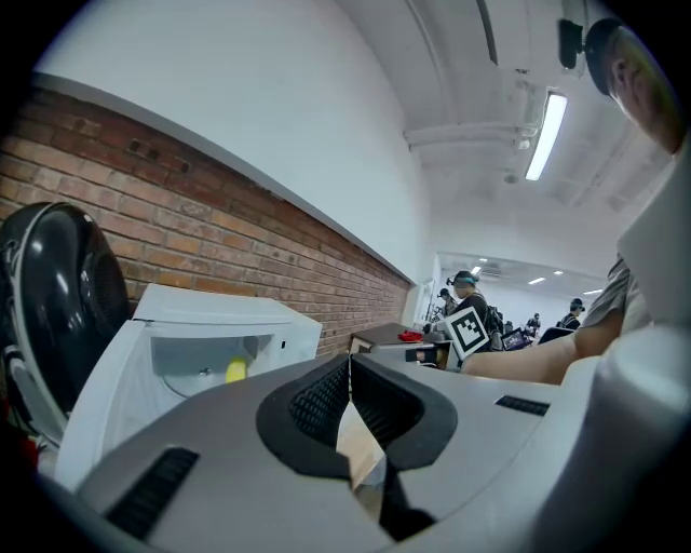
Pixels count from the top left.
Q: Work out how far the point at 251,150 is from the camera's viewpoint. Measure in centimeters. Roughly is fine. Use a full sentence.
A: Seen from the camera, the point at 251,150 lies at a depth of 37 centimeters.
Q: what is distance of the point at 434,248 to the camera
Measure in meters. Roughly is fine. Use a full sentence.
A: From the lens, the point at 434,248 is about 2.70 meters away.
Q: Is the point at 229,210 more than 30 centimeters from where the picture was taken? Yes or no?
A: Yes.
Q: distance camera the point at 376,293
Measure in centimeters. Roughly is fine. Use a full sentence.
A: The depth of the point at 376,293 is 158 centimeters.
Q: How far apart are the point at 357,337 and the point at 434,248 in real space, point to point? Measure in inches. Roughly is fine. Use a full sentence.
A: Going straight from the point at 357,337 to the point at 434,248 covers 90 inches.
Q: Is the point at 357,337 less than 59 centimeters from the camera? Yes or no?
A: No.
